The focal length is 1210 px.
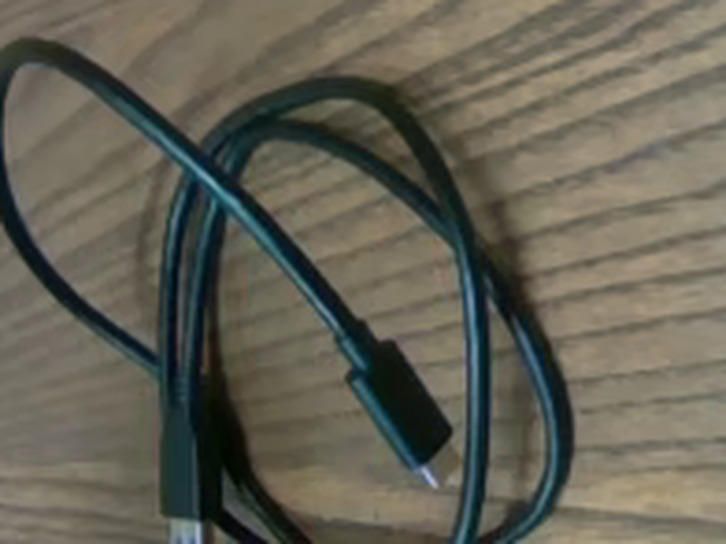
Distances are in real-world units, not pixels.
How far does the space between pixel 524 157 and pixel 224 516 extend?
132 millimetres

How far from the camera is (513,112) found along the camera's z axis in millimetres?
240

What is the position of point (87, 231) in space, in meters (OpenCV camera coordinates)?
(-0.073, -0.011, 0.358)

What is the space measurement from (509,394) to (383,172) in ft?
0.18

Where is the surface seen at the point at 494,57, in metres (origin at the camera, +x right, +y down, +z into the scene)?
(0.026, -0.043, 0.241)

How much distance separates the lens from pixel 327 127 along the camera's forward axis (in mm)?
280

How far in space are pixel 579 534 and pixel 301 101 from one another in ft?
0.37

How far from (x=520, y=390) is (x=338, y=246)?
59mm

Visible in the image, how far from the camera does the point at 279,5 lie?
11.25 inches

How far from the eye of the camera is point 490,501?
0.854 feet

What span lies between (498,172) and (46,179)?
0.553 feet

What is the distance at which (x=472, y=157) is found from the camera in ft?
0.82

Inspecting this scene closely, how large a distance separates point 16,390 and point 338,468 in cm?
14.5

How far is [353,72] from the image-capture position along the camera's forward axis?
272 millimetres

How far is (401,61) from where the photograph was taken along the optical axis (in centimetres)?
26.1

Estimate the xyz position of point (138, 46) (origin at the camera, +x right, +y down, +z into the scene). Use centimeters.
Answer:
(-5.4, -5.7, 32.7)

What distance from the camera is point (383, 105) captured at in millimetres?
258

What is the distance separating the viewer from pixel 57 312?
377mm
